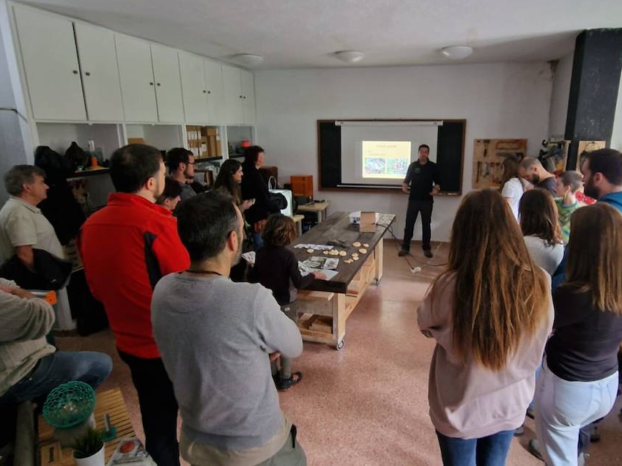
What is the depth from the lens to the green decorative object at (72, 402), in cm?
139.3
